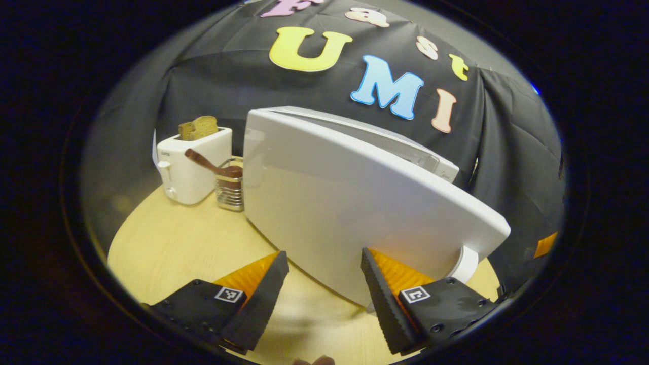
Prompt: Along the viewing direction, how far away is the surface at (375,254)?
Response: In this image, the depth of the surface at (375,254) is roughly 13.2 centimeters.

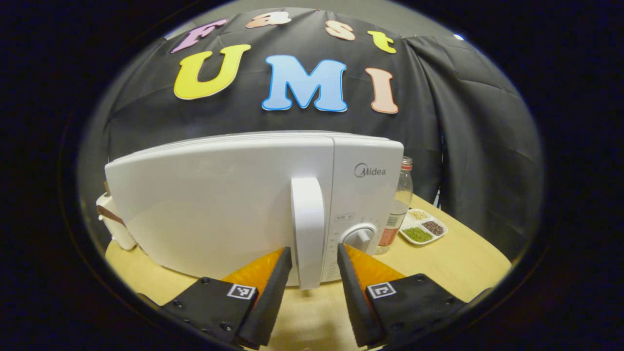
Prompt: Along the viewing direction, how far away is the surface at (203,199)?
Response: In this image, the depth of the surface at (203,199) is roughly 11.4 centimeters.

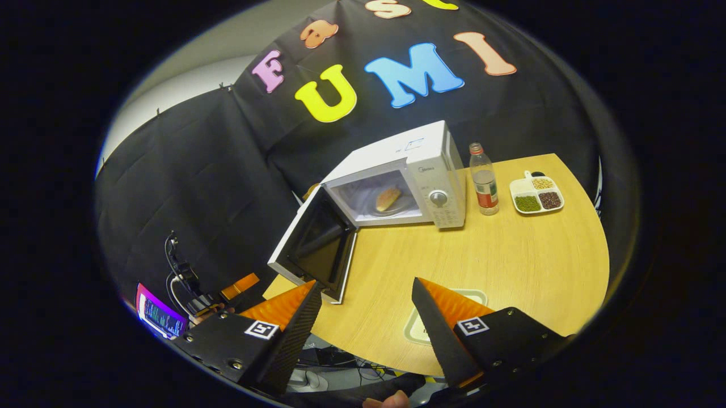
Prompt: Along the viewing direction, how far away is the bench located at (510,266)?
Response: In this image, the depth of the bench located at (510,266) is roughly 26.9 centimeters.

